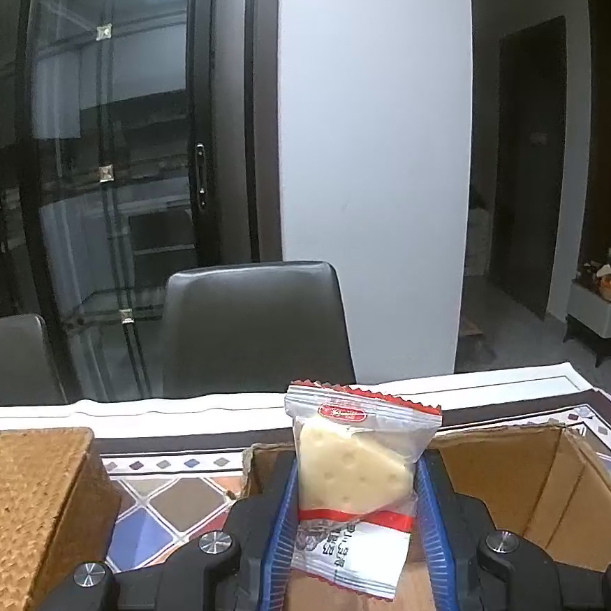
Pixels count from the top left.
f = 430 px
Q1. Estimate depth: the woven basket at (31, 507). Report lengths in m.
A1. Roughly 0.273 m.

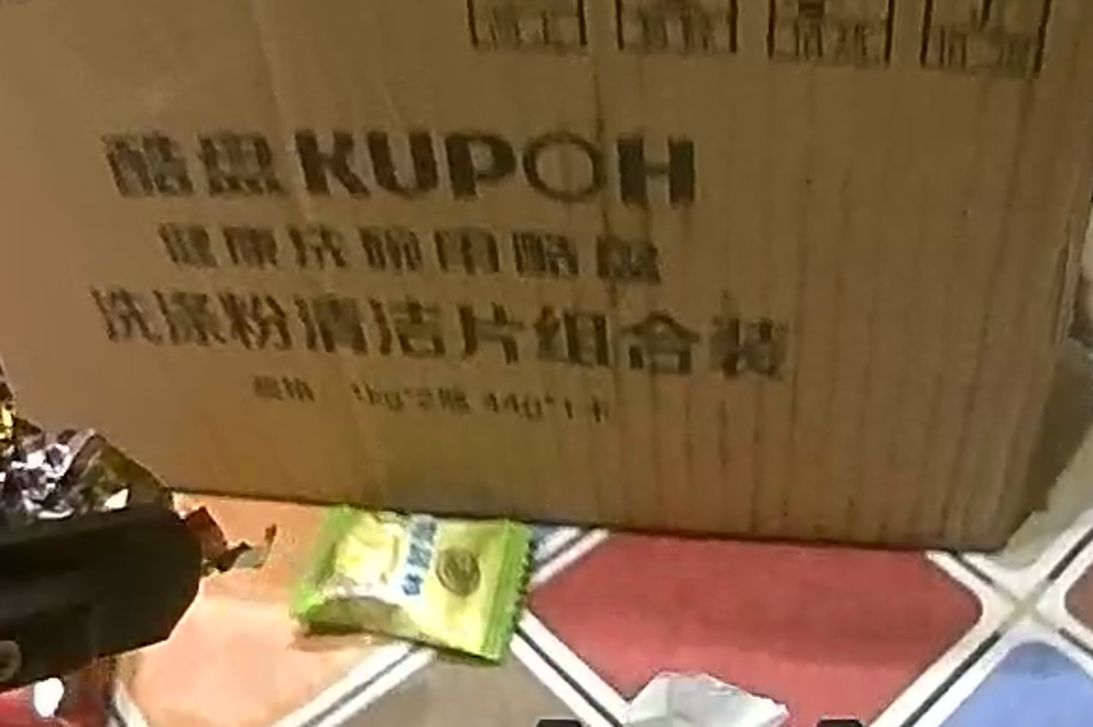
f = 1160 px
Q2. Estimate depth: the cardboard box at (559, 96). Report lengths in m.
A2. Roughly 0.165 m.

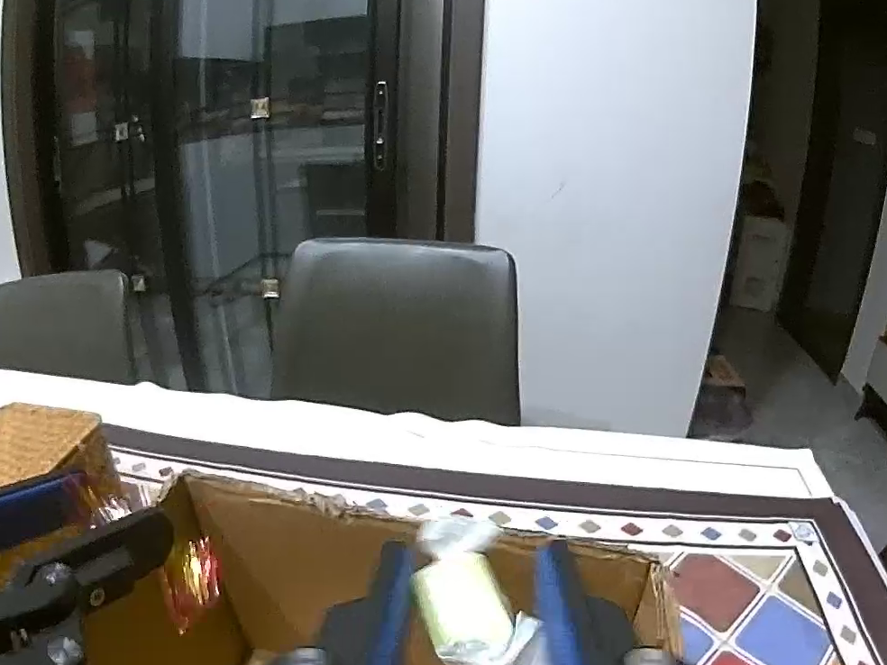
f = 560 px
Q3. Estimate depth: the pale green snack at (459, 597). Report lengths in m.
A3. Roughly 0.120 m.

